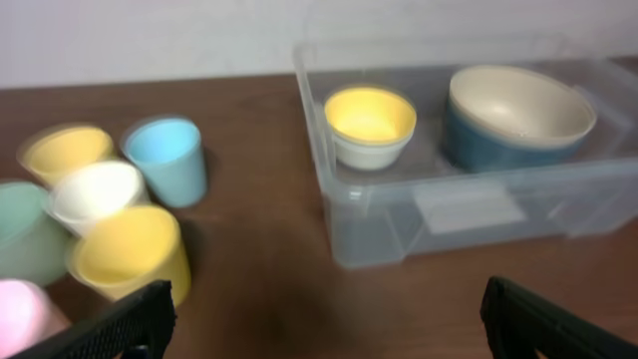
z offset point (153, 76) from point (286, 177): 15.1 cm.
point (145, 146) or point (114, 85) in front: Point (145, 146).
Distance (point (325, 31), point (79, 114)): 43.4 cm.
